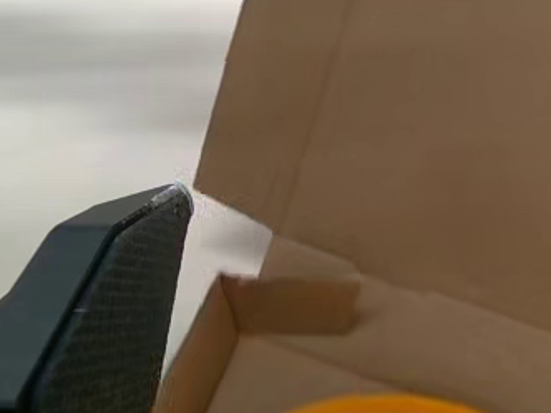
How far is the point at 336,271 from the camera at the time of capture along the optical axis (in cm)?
25.7

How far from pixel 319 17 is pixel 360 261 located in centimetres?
9.6

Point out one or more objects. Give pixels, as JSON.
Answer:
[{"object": "lid", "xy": [526, 25]}]

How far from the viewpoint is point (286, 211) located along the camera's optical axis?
25.7 centimetres

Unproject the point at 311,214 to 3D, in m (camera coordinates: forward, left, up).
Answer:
(0.255, -0.014, -0.003)

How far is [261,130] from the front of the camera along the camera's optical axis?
246 millimetres

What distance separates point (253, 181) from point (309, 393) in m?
0.086

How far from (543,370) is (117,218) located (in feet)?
0.698

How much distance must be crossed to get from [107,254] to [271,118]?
0.173m

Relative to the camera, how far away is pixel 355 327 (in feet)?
0.876

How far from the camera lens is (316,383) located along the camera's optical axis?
0.264 m

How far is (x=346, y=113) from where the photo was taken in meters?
0.236

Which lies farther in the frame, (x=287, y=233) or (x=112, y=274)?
(x=287, y=233)

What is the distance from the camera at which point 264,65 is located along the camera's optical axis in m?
0.236

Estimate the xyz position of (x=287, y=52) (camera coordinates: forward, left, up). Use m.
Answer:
(0.232, -0.004, 0.056)

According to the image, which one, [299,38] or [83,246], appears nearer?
[83,246]

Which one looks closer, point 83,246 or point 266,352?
point 83,246

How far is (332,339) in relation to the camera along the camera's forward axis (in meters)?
0.269
